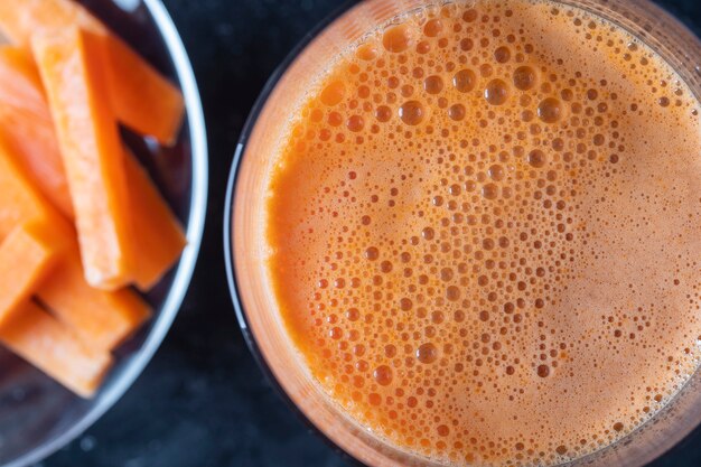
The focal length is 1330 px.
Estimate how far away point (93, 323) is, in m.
0.242
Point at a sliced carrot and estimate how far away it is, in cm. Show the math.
Pixel: (89, 153)
Opposite edges: (66, 30), (115, 288)
Apparent size = √((115 − 66)² + (288 − 30)²) = 263 px
Real size ≈ 4.6 cm
Distance = focal length × real size ÷ apparent size = 1330 × 4.6 ÷ 263 = 23.3 cm
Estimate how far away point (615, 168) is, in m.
0.228
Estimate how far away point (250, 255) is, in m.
0.233
